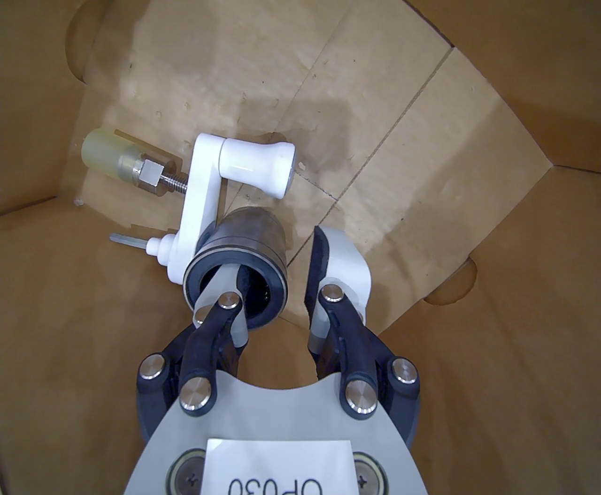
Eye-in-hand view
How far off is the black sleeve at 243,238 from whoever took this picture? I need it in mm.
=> 110 mm
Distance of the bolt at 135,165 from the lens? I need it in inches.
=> 5.2 in
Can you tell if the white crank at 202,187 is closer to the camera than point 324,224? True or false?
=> true
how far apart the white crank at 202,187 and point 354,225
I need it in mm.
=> 106 mm
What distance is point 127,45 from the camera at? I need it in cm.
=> 12.2 cm
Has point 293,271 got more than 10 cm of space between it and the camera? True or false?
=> true
